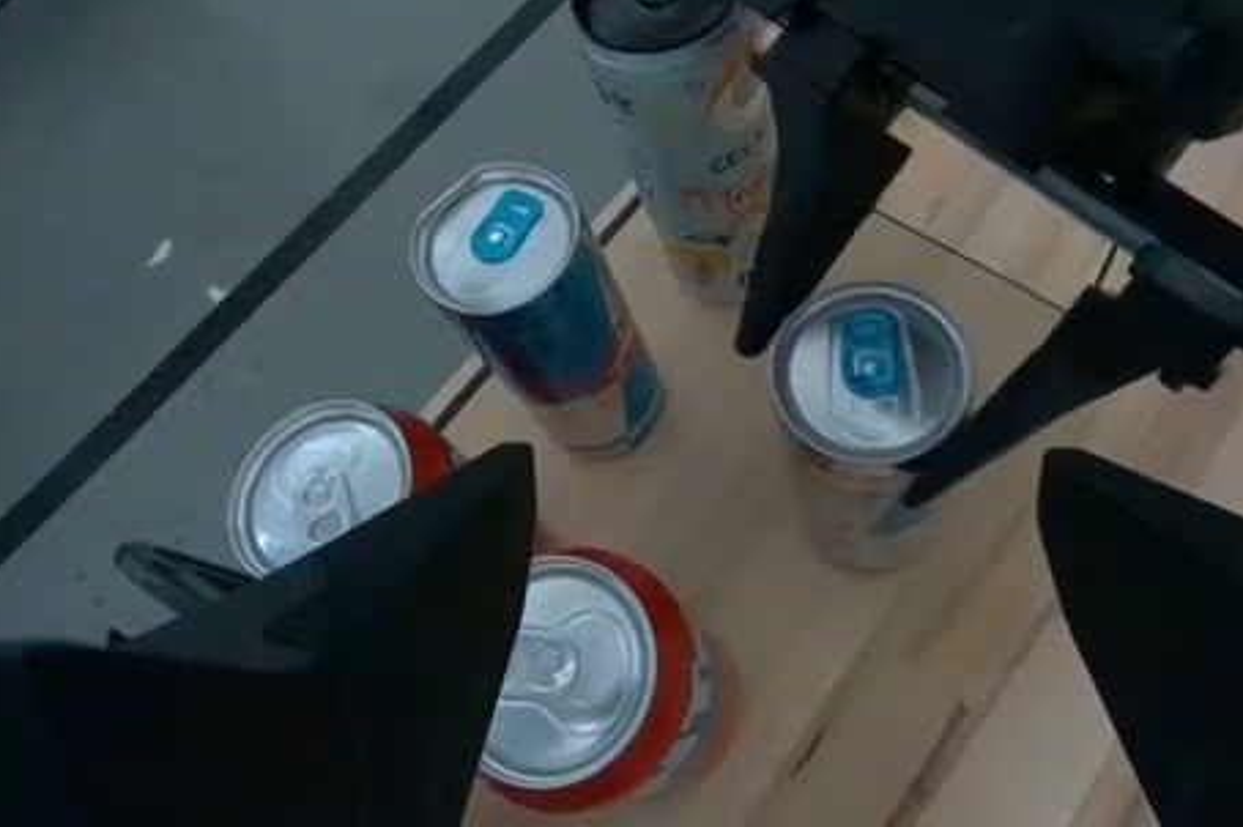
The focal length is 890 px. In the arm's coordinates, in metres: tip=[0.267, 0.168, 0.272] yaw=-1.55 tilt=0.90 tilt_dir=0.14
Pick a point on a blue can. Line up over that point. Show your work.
Blue can: pixel (513, 269)
Going straight down, the gripper lands at: (862, 755)
Error right in the image ≈ -0.088 m
Error up in the image ≈ 0.110 m
Image right, in the arm's axes = (cos(yaw), sin(yaw)) = (cos(-1.55), sin(-1.55)) = (0.021, -1.000)
Image up, in the arm's axes = (-sin(yaw), cos(yaw)) = (1.000, 0.021)
Move = error right × image right + error up × image up = -0.088 × (0.021, -1.000) + 0.110 × (1.000, 0.021) = (0.108, 0.090) m
Goal = tip + move = (0.267, 0.168) + (0.108, 0.090) = (0.375, 0.258) m
Distance to move = √(0.108² + 0.090²) = 0.141 m
Lined up before moving (within 0.02 m)? 0.141 ≥ 0.02, so no
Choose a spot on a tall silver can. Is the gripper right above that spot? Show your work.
Tall silver can: pixel (672, 34)
Going straight down, the gripper lands at: (862, 755)
Error right in the image ≈ -0.037 m
Error up in the image ≈ 0.173 m
Image right, in the arm's axes = (cos(yaw), sin(yaw)) = (cos(-1.55), sin(-1.55)) = (0.021, -1.000)
Image up, in the arm's axes = (-sin(yaw), cos(yaw)) = (1.000, 0.021)
Move = error right × image right + error up × image up = -0.037 × (0.021, -1.000) + 0.173 × (1.000, 0.021) = (0.172, 0.041) m
Goal = tip + move = (0.267, 0.168) + (0.172, 0.041) = (0.439, 0.209) m
Distance to move = √(0.172² + 0.041²) = 0.177 m
Lined up (within 0.02 m)? 0.177 ≥ 0.02, so no
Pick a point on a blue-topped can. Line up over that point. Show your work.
Blue-topped can: pixel (872, 362)
Going straight down, the gripper lands at: (862, 755)
Error right in the image ≈ 0.011 m
Error up in the image ≈ 0.072 m
Image right, in the arm's axes = (cos(yaw), sin(yaw)) = (cos(-1.55), sin(-1.55)) = (0.021, -1.000)
Image up, in the arm's axes = (-sin(yaw), cos(yaw)) = (1.000, 0.021)
Move = error right × image right + error up × image up = 0.011 × (0.021, -1.000) + 0.072 × (1.000, 0.021) = (0.072, -0.009) m
Goal = tip + move = (0.267, 0.168) + (0.072, -0.009) = (0.339, 0.159) m
Distance to move = √(0.072² + (-0.009)²) = 0.073 m
Lined up before moving (within 0.02 m)? 0.073 ≥ 0.02, so no
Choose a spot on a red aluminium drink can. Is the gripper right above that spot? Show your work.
Red aluminium drink can: pixel (617, 716)
Going straight down, the gripper lands at: (862, 755)
Error right in the image ≈ -0.054 m
Error up in the image ≈ -0.008 m (as if seen from straight overhead; perspective puts the point's pixel above the landing spot)
Image right, in the arm's axes = (cos(yaw), sin(yaw)) = (cos(-1.55), sin(-1.55)) = (0.021, -1.000)
Image up, in the arm's axes = (-sin(yaw), cos(yaw)) = (1.000, 0.021)
Move = error right × image right + error up × image up = -0.054 × (0.021, -1.000) + (-0.008) × (1.000, 0.021) = (-0.009, 0.054) m
Goal = tip + move = (0.267, 0.168) + (-0.009, 0.054) = (0.258, 0.222) m
Distance to move = √((-0.009)² + 0.054²) = 0.055 m
Lined up (within 0.02 m)? 0.055 ≥ 0.02, so no
